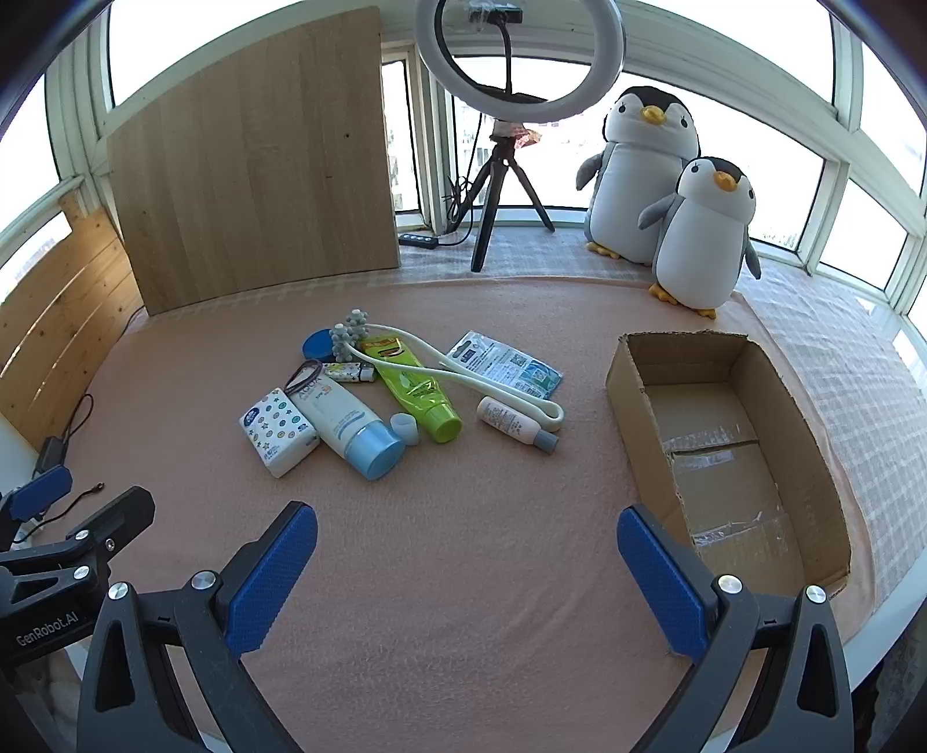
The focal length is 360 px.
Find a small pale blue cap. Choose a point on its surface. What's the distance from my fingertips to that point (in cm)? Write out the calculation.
Where the fingertips would meet: at (468, 500), depth ≈ 12.9 cm
Small pale blue cap: at (375, 448), depth ≈ 26.5 cm
Forward = object depth - fingertip depth = 26.5 - 12.9 = 13.6 cm
Right of the fingertips ≈ -7.0 cm
Down from the fingertips ≈ -0.1 cm
Straight-line distance = sqrt(forward^2 + right^2 + down^2) = sqrt(13.6^2 + (-7.0)^2 + (-0.1)^2) = 15.3 cm
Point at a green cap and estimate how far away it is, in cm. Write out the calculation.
Location: (442, 421)
Edges: (430, 408), (455, 438)
Apparent size = sqrt((455 - 430)^2 + (438 - 408)^2) = 39 px
Physical size ≈ 3.2 cm
Distance = focal length * physical size / apparent size = 360 * 3.2 / 39 = 29.5 cm
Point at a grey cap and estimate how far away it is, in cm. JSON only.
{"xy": [545, 440], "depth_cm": 28.0}
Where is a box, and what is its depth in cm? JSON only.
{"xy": [281, 435], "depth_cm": 27.6}
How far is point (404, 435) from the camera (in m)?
0.284
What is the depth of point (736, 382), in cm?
30.5
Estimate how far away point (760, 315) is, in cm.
40.8
